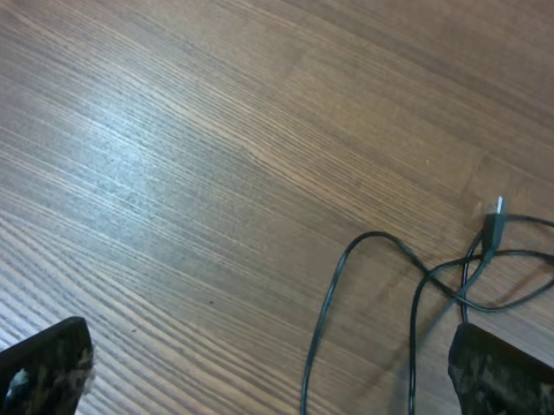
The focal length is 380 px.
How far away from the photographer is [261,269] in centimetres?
26.6

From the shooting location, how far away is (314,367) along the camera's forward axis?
0.258 meters

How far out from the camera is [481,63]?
313mm

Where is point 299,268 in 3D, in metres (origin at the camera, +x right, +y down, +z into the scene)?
(0.016, 0.043, 0.269)

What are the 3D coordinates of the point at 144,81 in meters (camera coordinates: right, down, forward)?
(-0.100, -0.096, 0.283)

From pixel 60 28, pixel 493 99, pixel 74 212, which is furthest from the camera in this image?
pixel 493 99

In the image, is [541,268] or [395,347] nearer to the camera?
[395,347]

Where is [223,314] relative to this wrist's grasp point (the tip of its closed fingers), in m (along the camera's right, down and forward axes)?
(-0.036, 0.040, 0.163)

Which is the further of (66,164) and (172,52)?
(172,52)

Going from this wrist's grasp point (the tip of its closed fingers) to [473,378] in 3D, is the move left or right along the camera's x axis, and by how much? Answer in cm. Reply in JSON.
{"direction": "right", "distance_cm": 4.7}

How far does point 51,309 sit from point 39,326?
0.042 feet

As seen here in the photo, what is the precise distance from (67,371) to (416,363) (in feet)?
0.800

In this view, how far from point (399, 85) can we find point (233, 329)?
228 millimetres

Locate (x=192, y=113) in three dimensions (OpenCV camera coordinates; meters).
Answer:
(-0.064, -0.071, 0.282)

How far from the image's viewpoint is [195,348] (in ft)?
0.830

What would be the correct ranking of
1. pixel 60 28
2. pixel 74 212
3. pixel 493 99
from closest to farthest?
pixel 74 212
pixel 60 28
pixel 493 99

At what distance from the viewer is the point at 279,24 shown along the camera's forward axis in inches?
11.88

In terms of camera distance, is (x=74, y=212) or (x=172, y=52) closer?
(x=74, y=212)

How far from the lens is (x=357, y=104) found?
29.6 centimetres

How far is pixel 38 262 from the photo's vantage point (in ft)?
0.830

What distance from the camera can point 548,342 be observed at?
276 mm

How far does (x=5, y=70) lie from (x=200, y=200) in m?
0.175

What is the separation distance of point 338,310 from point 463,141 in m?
0.168

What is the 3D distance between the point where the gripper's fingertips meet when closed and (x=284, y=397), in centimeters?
18.4

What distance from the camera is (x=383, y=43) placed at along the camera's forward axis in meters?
0.308

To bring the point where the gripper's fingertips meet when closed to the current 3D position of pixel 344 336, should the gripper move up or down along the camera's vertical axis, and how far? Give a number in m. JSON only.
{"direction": "down", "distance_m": 0.057}

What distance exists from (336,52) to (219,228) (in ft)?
0.557
